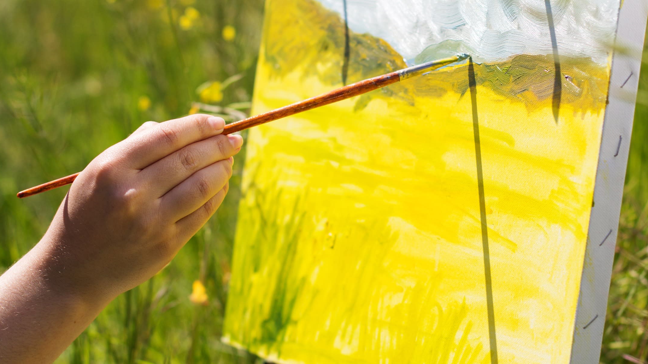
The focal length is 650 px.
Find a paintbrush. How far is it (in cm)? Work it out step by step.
Pixel: (298, 108)
Opposite edges: (17, 195), (467, 57)
Span in pixels = sqrt((467 - 17)**2 + (195 - 57)**2) = 471 px
Physical span ~ 26.5 cm
Distance = focal length * physical span / span in pixels = 650 * 26.5 / 471 = 36.6 cm
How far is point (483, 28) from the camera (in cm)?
37.5
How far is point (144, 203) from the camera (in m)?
0.35
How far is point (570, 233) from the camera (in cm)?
33.2
